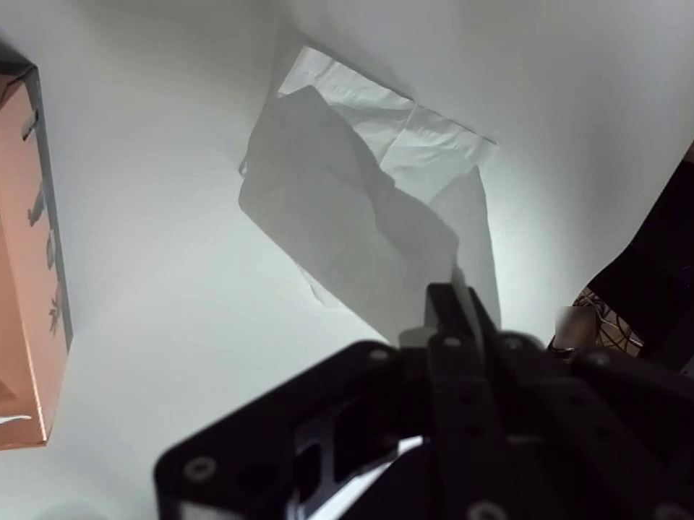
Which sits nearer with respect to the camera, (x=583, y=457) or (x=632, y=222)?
(x=583, y=457)

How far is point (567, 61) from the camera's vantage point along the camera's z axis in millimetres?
457

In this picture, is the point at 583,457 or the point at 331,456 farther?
the point at 331,456

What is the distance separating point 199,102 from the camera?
398 mm

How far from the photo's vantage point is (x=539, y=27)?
0.434m

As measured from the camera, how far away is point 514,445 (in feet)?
0.310

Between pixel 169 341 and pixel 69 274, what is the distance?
10.9cm

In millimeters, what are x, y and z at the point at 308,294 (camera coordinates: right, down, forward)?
(-38, 34, 518)

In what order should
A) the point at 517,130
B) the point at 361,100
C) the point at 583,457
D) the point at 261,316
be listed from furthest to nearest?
1. the point at 261,316
2. the point at 517,130
3. the point at 361,100
4. the point at 583,457

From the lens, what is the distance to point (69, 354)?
48.5 cm

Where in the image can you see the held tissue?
(347, 209)

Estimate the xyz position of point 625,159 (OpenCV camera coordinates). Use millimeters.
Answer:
(283, -102, 533)

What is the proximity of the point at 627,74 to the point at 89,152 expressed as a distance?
1.516ft

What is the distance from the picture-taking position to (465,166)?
1.598 feet

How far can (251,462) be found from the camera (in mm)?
87

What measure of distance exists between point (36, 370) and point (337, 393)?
31.6 centimetres

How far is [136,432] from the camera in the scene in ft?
1.828

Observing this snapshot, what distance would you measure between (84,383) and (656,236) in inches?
31.79
